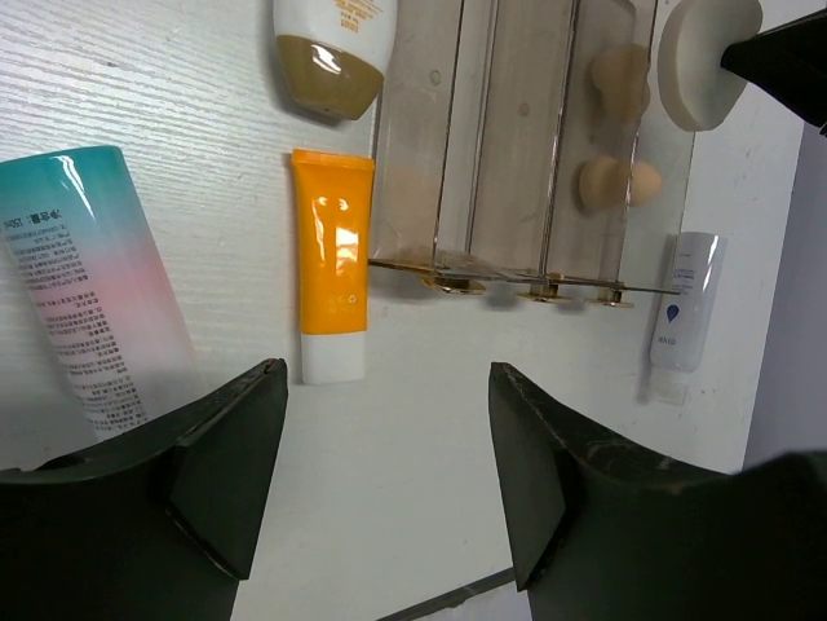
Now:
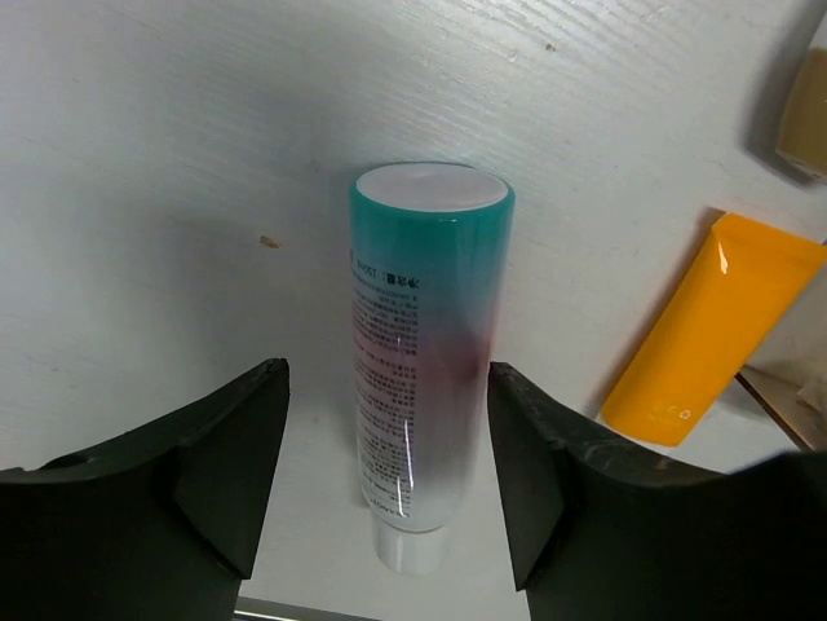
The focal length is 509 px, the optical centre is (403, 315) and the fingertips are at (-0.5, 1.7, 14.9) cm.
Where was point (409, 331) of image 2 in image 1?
[72, 259]
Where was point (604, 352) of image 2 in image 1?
[278, 281]
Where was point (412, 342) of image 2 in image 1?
[79, 267]
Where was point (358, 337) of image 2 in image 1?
[36, 296]
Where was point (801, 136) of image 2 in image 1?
[298, 83]
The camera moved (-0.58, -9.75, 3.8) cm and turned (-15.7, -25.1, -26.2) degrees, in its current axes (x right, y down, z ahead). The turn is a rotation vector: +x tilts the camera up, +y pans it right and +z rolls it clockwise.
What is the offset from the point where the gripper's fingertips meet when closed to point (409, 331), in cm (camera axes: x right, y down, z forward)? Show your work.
In image 1: (72, 259)
Lens distortion: small
With the camera's turn undone = (72, 259) rotated by (15.7, 25.1, 26.2) degrees = (393, 44)
Parallax in y = 44 − 331 = -287 px
Pixels from centre = 44 − 315 = -271 px
Depth = (focal length × move down − pixels from centre × move ahead) ÷ parallax = (509 × (-9.75) − (-271) × 3.8) ÷ (-287) = (-4962.75 − (-1029.8)) ÷ (-287) = -3932.95 ÷ (-287) = 13.7 cm
Right of the camera = (x − centre x) × depth ÷ focal length = (409 − 403) × 13.7 ÷ 509 = 0.2 cm
Down from the camera = (y − centre y) × depth ÷ focal length = (331 − 315) × 13.7 ÷ 509 = 0.4 cm
Offset = (right, down, depth) − fingertips = (0.2, 0.4, 13.7) − (-0.5, 1.7, 14.9) = (0.7, -1.3, -1.2) cm
Would closing now pinch that exact spot? maybe
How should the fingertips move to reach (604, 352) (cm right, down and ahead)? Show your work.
In image 1: (278, 281)
Lens distortion: small
With the camera's turn undone = (278, 281) rotated by (15.7, 25.1, 26.2) degrees = (561, 134)
Parallax in y = 134 − 352 = -218 px
Pixels from centre = 134 − 315 = -181 px
Depth = (focal length × move down − pixels from centre × move ahead) ÷ parallax = (509 × (-9.75) − (-181) × 3.8) ÷ (-218) = (-4962.75 − (-687.8)) ÷ (-218) = -4274.95 ÷ (-218) = 19.6 cm
Right of the camera = (x − centre x) × depth ÷ focal length = (604 − 403) × 19.6 ÷ 509 = 7.7 cm
Down from the camera = (y − centre y) × depth ÷ focal length = (352 − 315) × 19.6 ÷ 509 = 1.4 cm
Offset = (right, down, depth) − fingertips = (7.7, 1.4, 19.6) − (-0.5, 1.7, 14.9) = (8.2, -0.3, 4.7) cm
Would closing now pinch that exact spot? no
